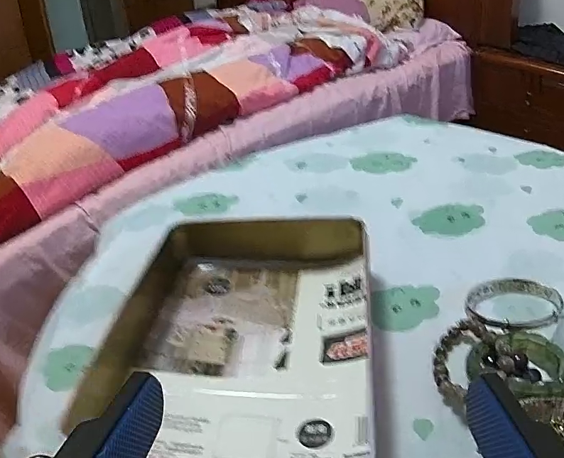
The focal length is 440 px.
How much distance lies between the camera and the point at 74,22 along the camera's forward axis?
3.360m

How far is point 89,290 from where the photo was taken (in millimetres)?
345

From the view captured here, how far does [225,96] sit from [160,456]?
968 mm

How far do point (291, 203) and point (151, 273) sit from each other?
167 millimetres

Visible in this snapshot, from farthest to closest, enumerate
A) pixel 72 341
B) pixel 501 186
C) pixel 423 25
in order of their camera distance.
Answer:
pixel 423 25
pixel 501 186
pixel 72 341

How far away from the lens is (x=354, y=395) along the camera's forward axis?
231 millimetres

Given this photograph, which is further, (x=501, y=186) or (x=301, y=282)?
(x=501, y=186)

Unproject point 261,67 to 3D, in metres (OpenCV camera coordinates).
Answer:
(-0.062, -0.463, 1.192)

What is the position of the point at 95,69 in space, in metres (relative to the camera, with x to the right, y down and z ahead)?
(-0.559, -0.479, 1.164)

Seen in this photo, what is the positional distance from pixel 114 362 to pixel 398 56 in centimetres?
141.8

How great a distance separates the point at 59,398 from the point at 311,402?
6.52 inches

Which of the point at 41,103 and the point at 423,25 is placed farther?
the point at 423,25

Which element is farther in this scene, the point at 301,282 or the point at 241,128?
the point at 241,128

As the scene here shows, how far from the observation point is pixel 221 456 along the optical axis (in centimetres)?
20.7

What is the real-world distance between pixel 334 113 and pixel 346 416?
1.044 m

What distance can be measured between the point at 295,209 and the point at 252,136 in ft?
2.184

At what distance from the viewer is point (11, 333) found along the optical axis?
2.411 feet

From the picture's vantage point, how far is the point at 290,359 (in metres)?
0.263

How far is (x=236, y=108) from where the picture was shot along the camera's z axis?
1.068m

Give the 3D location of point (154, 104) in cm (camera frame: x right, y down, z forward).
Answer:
(-29.9, -29.3, 96.6)

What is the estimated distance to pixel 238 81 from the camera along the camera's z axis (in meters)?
1.116

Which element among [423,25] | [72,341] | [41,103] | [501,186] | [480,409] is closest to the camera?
[480,409]

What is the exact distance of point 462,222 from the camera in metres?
0.357
